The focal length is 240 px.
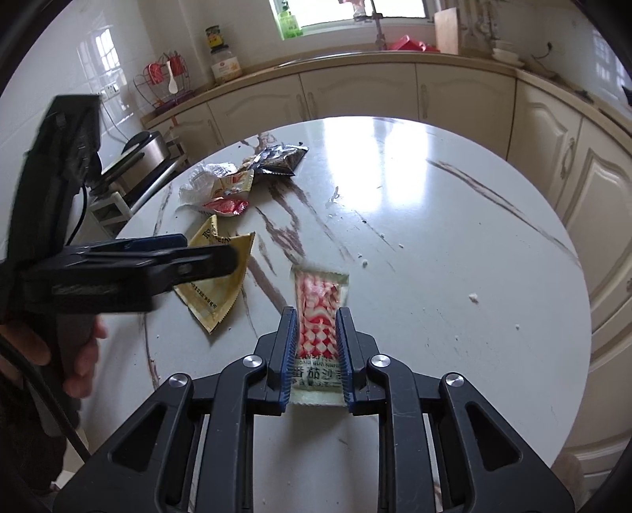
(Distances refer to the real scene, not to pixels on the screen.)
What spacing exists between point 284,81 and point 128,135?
0.846m

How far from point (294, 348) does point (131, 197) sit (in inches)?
37.38

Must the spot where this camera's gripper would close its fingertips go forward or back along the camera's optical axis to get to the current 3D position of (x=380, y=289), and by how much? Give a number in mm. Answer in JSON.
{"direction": "forward", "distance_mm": 26}

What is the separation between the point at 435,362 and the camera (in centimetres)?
11.5

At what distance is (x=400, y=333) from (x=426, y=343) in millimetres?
17

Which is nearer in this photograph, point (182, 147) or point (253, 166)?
point (253, 166)

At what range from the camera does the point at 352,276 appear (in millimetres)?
168

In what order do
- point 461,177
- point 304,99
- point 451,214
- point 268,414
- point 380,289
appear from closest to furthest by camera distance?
point 268,414
point 380,289
point 451,214
point 461,177
point 304,99

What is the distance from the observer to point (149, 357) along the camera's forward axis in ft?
0.510

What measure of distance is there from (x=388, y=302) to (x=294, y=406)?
0.085m

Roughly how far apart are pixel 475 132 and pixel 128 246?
43.98 inches

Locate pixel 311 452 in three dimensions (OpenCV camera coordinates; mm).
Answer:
(-1, 104, 97)

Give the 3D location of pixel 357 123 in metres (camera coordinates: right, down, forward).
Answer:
(0.073, -0.217, 0.359)

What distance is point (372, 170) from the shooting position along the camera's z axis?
0.251m

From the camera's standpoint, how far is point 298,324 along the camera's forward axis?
4.56 inches

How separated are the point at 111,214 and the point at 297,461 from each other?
1.081 metres

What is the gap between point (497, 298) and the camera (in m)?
0.126

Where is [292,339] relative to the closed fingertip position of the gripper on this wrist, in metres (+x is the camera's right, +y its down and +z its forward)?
(-0.010, -0.001, -0.033)

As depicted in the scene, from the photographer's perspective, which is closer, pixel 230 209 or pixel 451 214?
pixel 451 214

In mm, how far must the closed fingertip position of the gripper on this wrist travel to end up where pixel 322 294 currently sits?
16

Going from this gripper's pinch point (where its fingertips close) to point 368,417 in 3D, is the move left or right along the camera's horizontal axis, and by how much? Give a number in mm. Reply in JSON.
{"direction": "right", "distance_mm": 28}

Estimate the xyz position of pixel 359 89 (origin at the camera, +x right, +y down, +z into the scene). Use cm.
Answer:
(17.5, -62.1, 75.4)

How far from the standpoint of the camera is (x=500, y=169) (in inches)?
8.23

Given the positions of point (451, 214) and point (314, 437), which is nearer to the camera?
point (314, 437)

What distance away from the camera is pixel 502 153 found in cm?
75.9

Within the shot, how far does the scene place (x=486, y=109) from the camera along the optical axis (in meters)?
0.655

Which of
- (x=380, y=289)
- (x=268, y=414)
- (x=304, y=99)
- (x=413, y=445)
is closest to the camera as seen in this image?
(x=413, y=445)
